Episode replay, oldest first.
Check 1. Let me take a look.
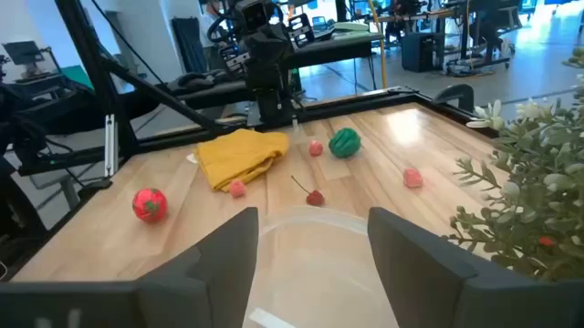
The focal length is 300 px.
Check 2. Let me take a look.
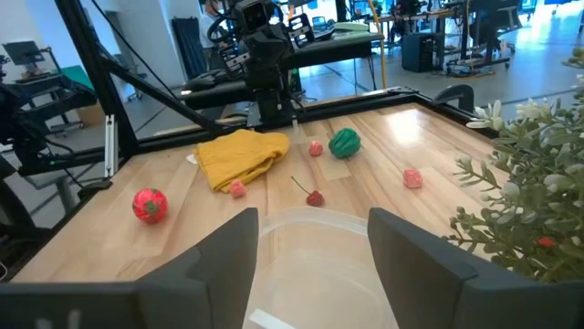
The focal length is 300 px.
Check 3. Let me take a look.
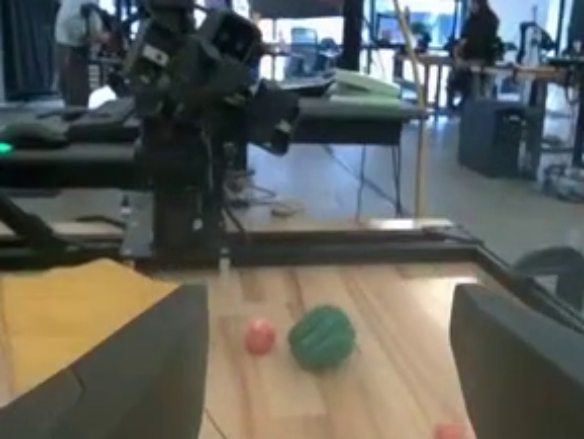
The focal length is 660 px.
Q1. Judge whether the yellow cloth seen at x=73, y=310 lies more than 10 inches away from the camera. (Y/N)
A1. Y

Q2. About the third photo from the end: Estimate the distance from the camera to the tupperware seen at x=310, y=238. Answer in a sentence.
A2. Relative to the camera, the tupperware seen at x=310, y=238 sits at a depth of 13.8 inches.

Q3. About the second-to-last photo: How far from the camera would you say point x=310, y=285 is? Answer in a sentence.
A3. Relative to the camera, point x=310, y=285 sits at a depth of 11.4 inches.

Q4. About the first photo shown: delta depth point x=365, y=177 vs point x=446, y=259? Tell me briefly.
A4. The range offset of point x=365, y=177 beyond point x=446, y=259 is 15.2 inches.

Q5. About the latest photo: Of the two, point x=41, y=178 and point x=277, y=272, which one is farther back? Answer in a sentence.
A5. Of point x=41, y=178 and point x=277, y=272, the one sitting further away is point x=41, y=178.

